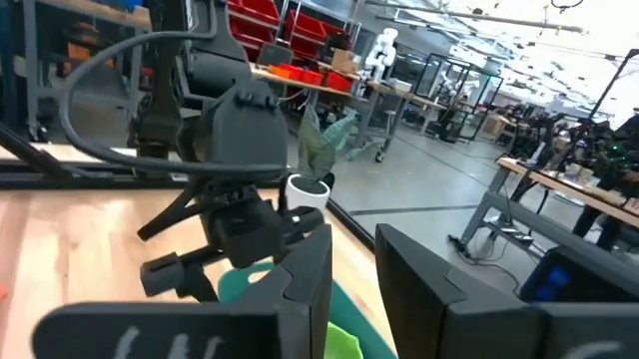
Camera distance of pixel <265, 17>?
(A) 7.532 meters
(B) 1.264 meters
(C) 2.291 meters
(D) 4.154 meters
(D)
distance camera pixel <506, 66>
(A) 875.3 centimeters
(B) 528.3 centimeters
(B)
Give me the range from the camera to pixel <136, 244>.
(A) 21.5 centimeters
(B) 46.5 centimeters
(B)
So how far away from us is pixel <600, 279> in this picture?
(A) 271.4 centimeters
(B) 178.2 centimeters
(B)
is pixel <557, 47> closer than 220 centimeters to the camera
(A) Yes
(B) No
(B)
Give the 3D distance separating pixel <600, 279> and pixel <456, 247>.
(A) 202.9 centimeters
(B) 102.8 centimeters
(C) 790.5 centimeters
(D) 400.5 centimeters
(B)
